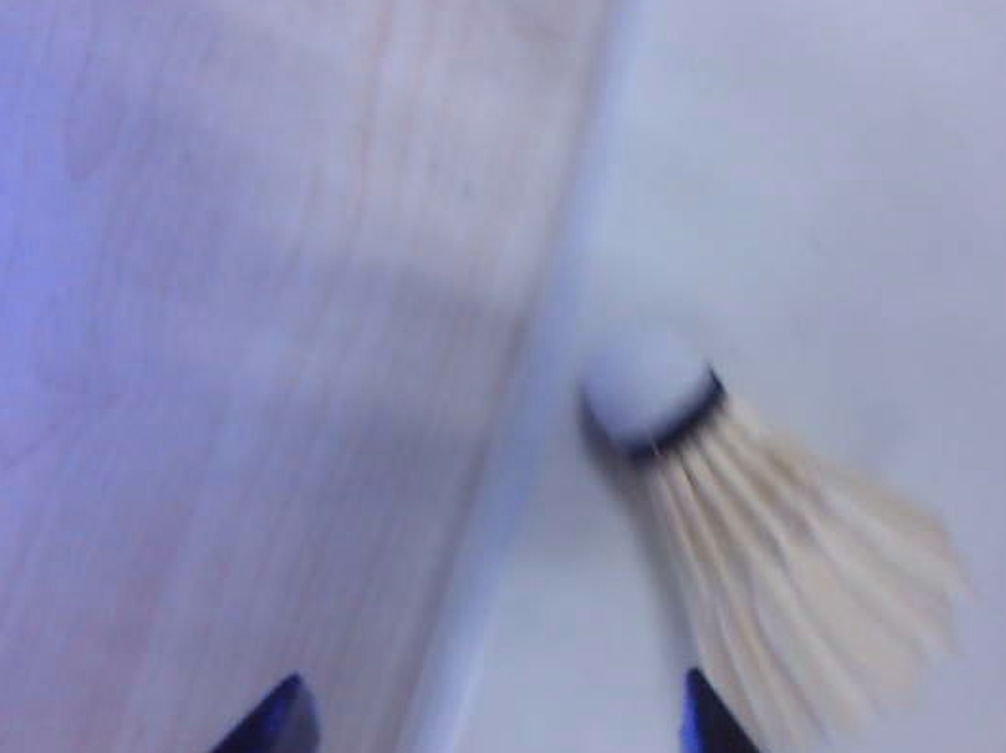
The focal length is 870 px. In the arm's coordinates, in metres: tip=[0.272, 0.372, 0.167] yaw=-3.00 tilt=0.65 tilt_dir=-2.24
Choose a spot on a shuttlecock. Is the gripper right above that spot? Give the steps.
Shuttlecock: at (767, 541)
Where the gripper would land: (282, 426)
Error right in the picture: about 0.078 m
Error up in the picture: about -0.012 m
Picture right, in the arm's axes = (cos(yaw), sin(yaw)) = (cos(-3.00), sin(-3.00)) = (-0.990, -0.141)
Picture up, in the arm's axes = (-sin(yaw), cos(yaw)) = (0.141, -0.990)
Move = error right * picture right + error up * picture up = 0.078 * (-0.990, -0.141) + (-0.012) * (0.141, -0.990) = (-0.079, 0.001) m
Target = tip + move = (0.272, 0.372) + (-0.079, 0.001) = (0.193, 0.373) m
Length of the move = sqrt((-0.079)^2 + 0.001^2) = 0.079 m
Lined up (within 0.02 m)? 0.079 >= 0.02, so no
